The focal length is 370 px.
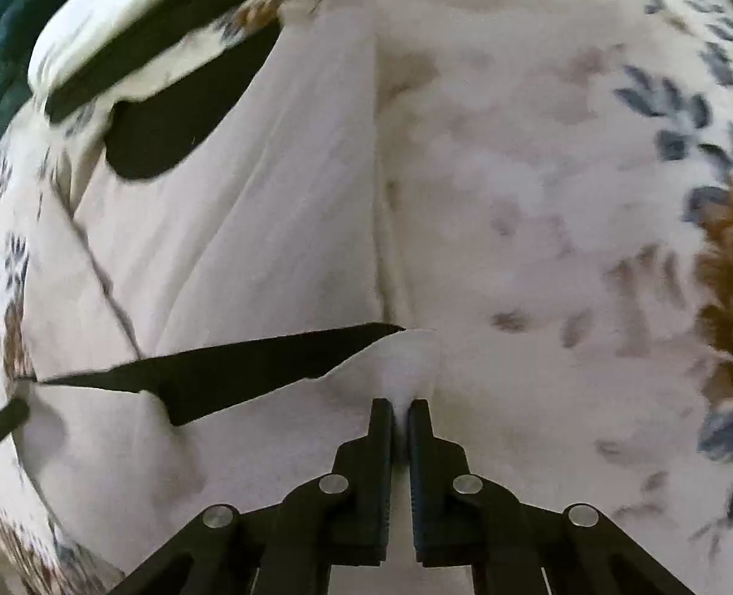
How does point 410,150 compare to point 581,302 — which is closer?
point 581,302

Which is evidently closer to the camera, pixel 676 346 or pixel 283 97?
pixel 676 346

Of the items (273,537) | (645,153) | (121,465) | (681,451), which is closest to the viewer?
(273,537)

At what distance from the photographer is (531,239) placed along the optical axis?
16.1 cm

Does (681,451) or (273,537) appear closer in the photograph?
(273,537)

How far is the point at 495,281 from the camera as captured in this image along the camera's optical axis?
16.3 centimetres

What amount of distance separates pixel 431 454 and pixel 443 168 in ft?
0.454

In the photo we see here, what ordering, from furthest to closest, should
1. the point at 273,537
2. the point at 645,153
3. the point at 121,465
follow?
the point at 121,465 → the point at 645,153 → the point at 273,537

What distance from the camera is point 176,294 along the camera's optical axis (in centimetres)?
20.7

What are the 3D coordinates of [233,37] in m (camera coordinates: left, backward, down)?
(0.114, -0.242, -0.215)

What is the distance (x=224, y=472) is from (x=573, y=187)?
0.754 ft

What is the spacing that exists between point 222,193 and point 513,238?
0.164m

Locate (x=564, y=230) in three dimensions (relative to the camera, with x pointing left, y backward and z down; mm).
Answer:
(-92, -157, -32)

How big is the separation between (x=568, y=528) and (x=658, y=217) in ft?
0.534

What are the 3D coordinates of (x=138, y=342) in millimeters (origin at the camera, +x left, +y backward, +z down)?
(149, -211, 28)

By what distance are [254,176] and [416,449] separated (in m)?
0.170

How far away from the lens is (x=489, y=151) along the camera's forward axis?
0.172 metres

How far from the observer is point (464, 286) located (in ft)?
0.545

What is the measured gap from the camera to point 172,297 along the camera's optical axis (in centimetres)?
20.8

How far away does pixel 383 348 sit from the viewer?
0.150m

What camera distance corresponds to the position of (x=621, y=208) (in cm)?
15.0

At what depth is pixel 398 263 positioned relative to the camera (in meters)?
0.174

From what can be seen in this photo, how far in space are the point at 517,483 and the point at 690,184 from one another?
0.182 meters
